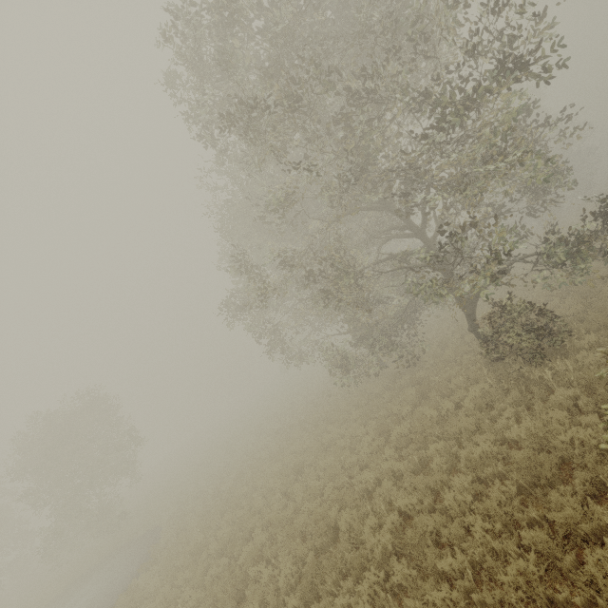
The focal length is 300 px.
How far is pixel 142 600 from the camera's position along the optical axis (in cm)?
1155

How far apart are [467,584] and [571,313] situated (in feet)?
34.6

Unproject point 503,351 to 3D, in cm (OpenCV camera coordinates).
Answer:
(684, 161, 1039)

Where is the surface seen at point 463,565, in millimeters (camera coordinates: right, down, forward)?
(2891, 4755, 5523)

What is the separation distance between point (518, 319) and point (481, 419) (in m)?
3.48

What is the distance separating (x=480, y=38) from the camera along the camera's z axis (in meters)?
6.61

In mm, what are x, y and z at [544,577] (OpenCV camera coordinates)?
(3651, 4141, 4609)

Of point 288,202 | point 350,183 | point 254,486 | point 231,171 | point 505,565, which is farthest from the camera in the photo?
point 231,171

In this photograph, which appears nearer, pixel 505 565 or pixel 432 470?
pixel 505 565

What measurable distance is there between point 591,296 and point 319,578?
14.0 m

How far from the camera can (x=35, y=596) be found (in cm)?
2184

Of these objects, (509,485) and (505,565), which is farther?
(509,485)

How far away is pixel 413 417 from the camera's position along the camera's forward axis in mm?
11266

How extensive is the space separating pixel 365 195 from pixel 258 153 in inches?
184

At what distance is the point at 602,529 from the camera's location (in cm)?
480

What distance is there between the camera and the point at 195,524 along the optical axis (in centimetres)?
1513

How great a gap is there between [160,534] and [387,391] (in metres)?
15.0

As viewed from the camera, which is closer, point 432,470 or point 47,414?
point 432,470

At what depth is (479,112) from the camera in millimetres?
7480

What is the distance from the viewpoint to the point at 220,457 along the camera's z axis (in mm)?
25375

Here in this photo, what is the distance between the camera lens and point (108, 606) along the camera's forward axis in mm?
13688

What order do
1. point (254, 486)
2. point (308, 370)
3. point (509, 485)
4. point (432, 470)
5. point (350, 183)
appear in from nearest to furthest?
1. point (509, 485)
2. point (432, 470)
3. point (350, 183)
4. point (254, 486)
5. point (308, 370)
